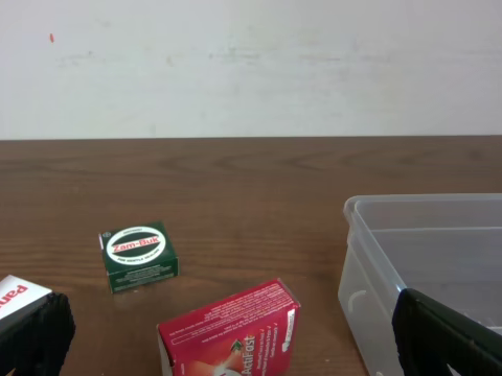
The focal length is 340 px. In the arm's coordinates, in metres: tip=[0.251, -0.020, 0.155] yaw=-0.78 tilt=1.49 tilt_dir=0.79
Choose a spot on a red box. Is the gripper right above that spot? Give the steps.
Red box: pixel (230, 339)
Spot straight below the gripper: below the image
Gap right in the image ≈ 0.008 m
Gap up in the image ≈ 0.059 m
Image right, in the arm's axes = (cos(yaw), sin(yaw)) = (cos(-0.78), sin(-0.78)) = (0.711, -0.703)
Image up, in the arm's axes = (-sin(yaw), cos(yaw)) = (0.703, 0.711)
Move = gap right * image right + gap up * image up = 0.008 * (0.711, -0.703) + 0.059 * (0.703, 0.711) = (0.047, 0.036) m
New position = tip + move = (0.251, -0.020) + (0.047, 0.036) = (0.298, 0.016) m
Length of the move = sqrt(0.047^2 + 0.036^2) = 0.059 m
Lined up (within 0.02 m)? 0.059 >= 0.02, so no
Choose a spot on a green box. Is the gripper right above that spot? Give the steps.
Green box: pixel (140, 257)
Spot straight below the gripper: below the image
Gap right in the image ≈ -0.071 m
Gap up in the image ≈ 0.172 m
Image right, in the arm's axes = (cos(yaw), sin(yaw)) = (cos(-0.78), sin(-0.78)) = (0.711, -0.703)
Image up, in the arm's axes = (-sin(yaw), cos(yaw)) = (0.703, 0.711)
Move = gap right * image right + gap up * image up = -0.071 * (0.711, -0.703) + 0.172 * (0.703, 0.711) = (0.070, 0.172) m
New position = tip + move = (0.251, -0.020) + (0.070, 0.172) = (0.321, 0.152) m
Length of the move = sqrt(0.070^2 + 0.172^2) = 0.186 m
Lined up (within 0.02 m)? 0.186 >= 0.02, so no
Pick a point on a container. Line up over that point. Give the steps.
Container: pixel (463, 247)
Spot straight below the gripper: below the image
Gap right in the image ≈ 0.219 m
Gap up in the image ≈ 0.167 m
Image right, in the arm's axes = (cos(yaw), sin(yaw)) = (cos(-0.78), sin(-0.78)) = (0.711, -0.703)
Image up, in the arm's axes = (-sin(yaw), cos(yaw)) = (0.703, 0.711)
Move = gap right * image right + gap up * image up = 0.219 * (0.711, -0.703) + 0.167 * (0.703, 0.711) = (0.273, -0.035) m
New position = tip + move = (0.251, -0.020) + (0.273, -0.035) = (0.524, -0.055) m
Length of the move = sqrt(0.273^2 + (-0.035)^2) = 0.275 m
Lined up already (within 0.02 m)? 0.275 >= 0.02, so no
